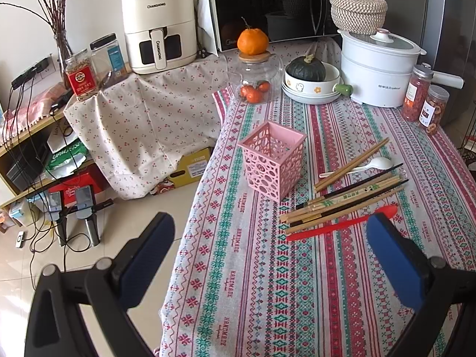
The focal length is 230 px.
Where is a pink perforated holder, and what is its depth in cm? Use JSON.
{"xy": [274, 160], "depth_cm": 30.2}
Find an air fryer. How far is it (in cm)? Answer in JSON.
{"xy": [157, 26], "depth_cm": 51.5}
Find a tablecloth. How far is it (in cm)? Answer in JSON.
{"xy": [242, 288], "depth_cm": 25.9}
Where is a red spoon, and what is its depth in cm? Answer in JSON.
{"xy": [340, 223], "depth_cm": 32.2}
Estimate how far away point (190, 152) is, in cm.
70.5
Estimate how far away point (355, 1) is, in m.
0.46
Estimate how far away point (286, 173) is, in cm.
34.1
